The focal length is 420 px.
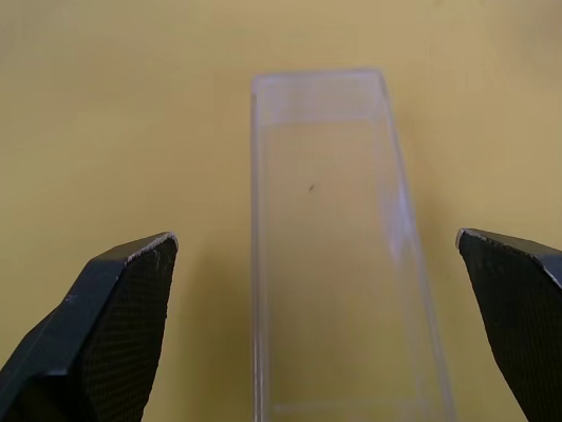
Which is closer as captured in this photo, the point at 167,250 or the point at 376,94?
the point at 167,250

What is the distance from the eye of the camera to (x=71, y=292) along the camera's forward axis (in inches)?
2.56

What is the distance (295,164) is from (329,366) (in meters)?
0.059

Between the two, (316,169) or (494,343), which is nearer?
(494,343)

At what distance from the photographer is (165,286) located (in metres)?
0.089

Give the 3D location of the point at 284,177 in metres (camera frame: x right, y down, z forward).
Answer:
(0.001, -0.010, 0.124)

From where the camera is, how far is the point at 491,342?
8.6 cm

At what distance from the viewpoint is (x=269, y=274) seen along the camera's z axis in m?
0.108

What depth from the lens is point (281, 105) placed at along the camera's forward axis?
135 millimetres

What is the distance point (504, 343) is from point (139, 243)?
2.98 inches

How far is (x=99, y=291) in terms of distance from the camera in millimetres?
65

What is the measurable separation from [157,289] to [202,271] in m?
0.023

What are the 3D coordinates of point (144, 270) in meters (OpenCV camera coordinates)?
(-0.026, 0.011, 0.078)

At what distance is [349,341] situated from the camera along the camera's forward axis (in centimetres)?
9.9

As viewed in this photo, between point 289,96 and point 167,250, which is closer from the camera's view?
point 167,250

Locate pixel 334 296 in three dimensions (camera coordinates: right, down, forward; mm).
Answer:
(13, 22, 105)

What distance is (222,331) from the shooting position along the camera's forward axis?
3.83 inches

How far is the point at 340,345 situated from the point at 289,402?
1.8 cm

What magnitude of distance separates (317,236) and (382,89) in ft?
0.187

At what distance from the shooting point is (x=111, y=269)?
69mm
